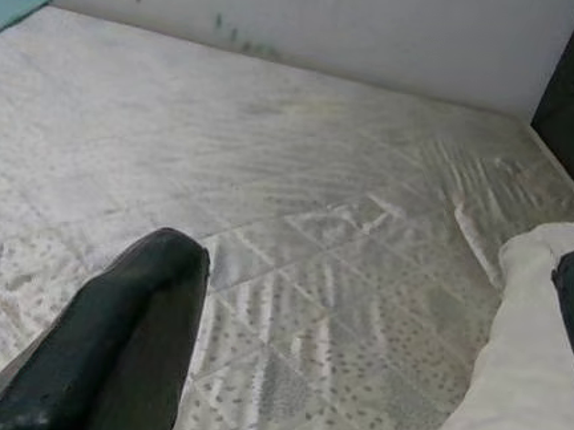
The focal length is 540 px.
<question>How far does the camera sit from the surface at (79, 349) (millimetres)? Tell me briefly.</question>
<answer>Relative to the camera, the surface at (79, 349) sits at a depth of 64mm.</answer>
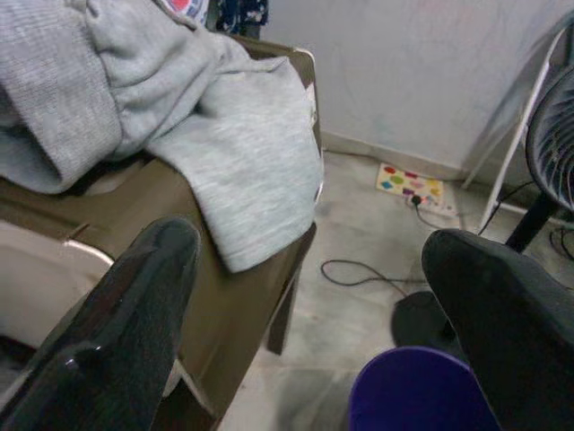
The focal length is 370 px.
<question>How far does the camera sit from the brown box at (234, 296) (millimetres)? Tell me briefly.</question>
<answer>Relative to the camera, the brown box at (234, 296) sits at a depth of 297mm.</answer>
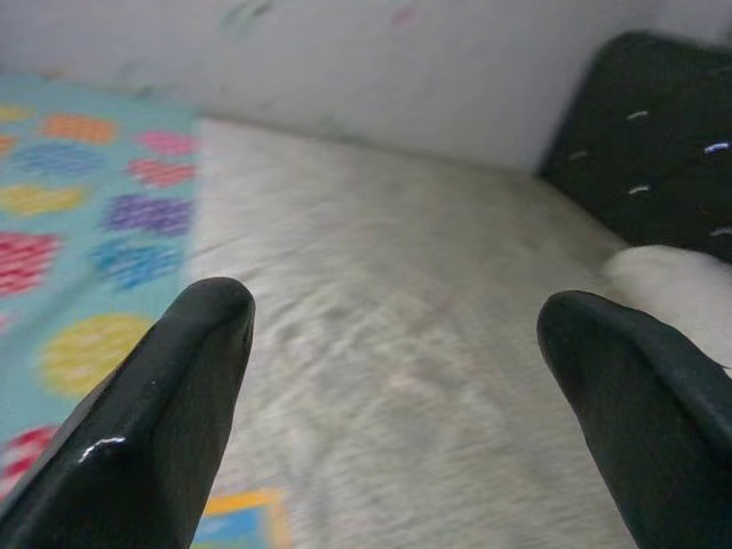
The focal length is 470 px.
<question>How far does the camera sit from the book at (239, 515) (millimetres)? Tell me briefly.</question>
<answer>Relative to the camera, the book at (239, 515) sits at a depth of 441mm.</answer>
